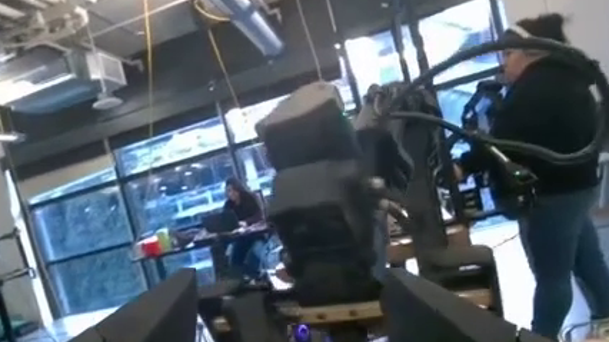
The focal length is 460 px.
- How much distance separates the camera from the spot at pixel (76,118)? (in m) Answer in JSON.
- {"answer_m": 4.883}
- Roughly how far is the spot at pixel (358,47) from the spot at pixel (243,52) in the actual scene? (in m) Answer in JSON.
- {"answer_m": 1.095}
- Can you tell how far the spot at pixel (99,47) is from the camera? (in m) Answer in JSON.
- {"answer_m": 4.493}
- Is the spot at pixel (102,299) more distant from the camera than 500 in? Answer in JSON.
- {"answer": false}
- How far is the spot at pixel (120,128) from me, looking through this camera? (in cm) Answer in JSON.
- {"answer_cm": 482.3}
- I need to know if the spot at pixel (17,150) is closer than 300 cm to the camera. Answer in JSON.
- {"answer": false}
